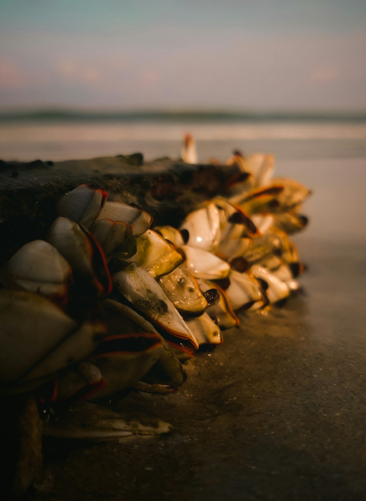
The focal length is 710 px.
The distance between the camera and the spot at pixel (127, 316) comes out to twenty-two centimetres.
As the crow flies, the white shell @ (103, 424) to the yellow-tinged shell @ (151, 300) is four centimetres.
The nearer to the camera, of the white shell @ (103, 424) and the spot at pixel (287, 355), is the white shell @ (103, 424).
